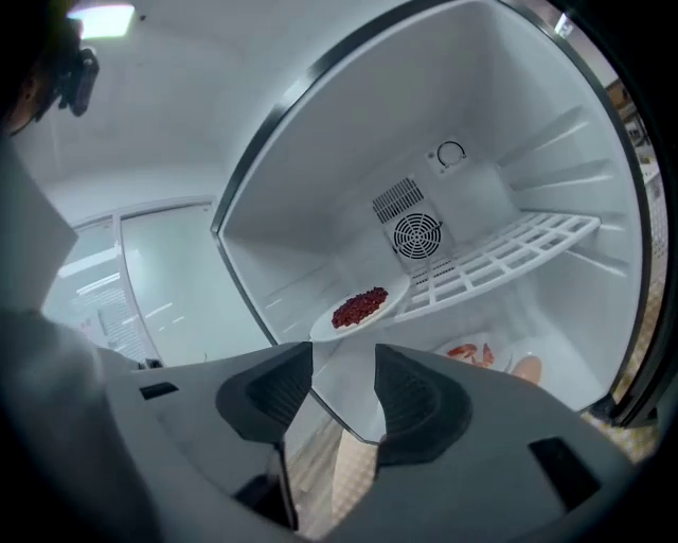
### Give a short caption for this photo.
A robot gripper reaches toward an open white fridge with a few plates of food inside.

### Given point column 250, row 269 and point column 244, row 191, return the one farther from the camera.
Point column 250, row 269

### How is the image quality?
Bright, slightly soft, with fisheye distortion

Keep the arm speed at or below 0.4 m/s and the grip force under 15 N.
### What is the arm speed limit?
The arm speed limit is 0.4 m/s.

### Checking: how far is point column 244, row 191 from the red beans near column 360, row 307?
193 millimetres

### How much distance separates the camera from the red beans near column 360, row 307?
203 millimetres

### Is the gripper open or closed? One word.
Open

